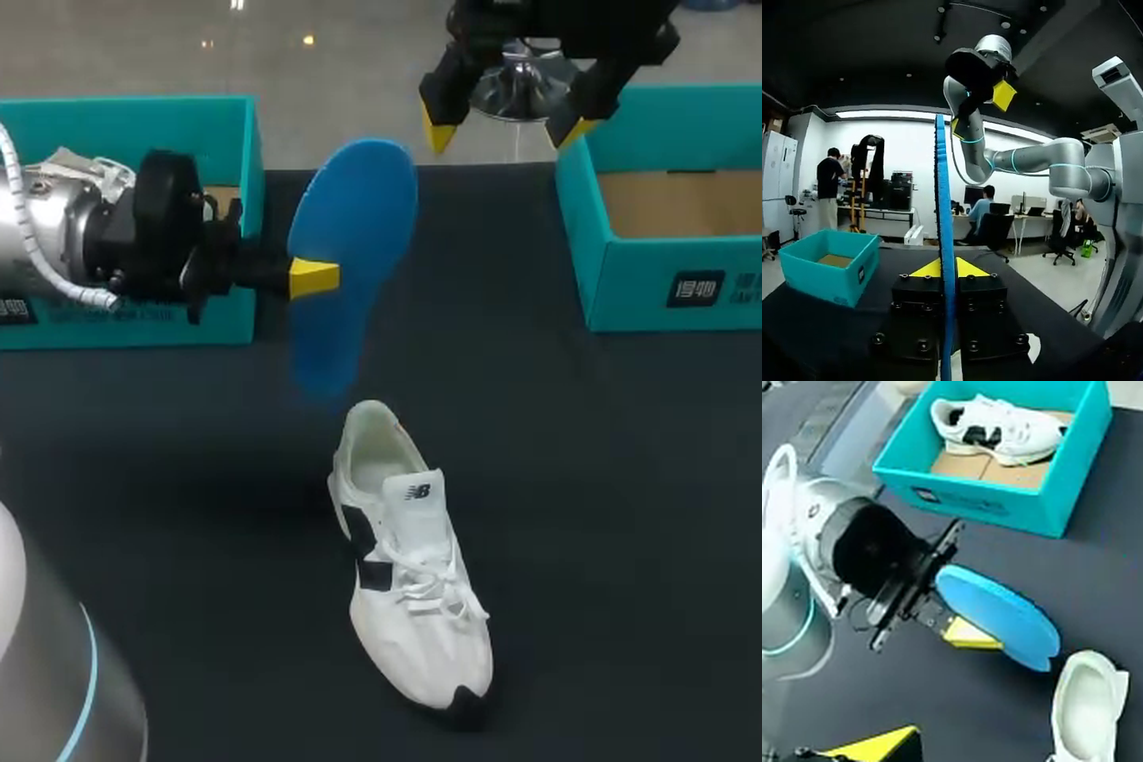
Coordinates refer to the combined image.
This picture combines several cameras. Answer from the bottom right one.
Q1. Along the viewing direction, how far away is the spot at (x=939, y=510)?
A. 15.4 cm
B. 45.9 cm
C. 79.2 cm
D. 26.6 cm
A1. C

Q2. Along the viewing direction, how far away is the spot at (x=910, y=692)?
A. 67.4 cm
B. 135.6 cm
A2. A

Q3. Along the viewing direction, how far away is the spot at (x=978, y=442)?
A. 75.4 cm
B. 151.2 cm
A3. A

